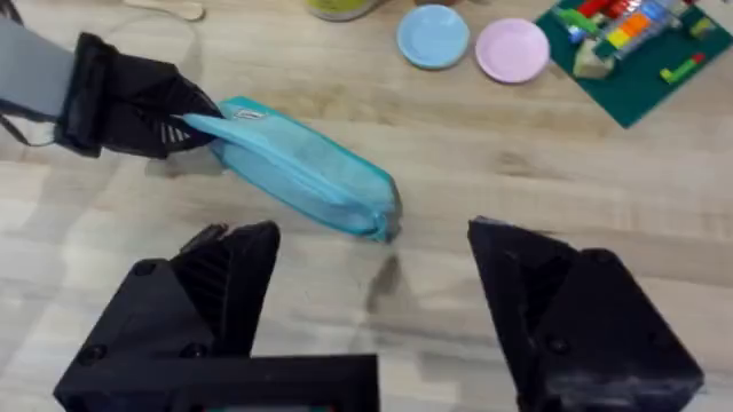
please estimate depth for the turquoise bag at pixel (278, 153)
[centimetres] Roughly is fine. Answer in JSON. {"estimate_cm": 38}
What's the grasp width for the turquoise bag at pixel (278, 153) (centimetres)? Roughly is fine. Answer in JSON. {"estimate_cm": 8}
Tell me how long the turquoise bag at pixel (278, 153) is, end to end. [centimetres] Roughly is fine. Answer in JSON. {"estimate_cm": 21}
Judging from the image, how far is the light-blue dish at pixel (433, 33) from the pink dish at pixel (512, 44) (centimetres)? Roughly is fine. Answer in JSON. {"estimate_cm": 9}
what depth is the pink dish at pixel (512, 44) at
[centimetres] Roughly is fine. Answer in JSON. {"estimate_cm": 47}
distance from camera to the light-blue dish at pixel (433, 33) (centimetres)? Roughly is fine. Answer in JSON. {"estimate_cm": 48}
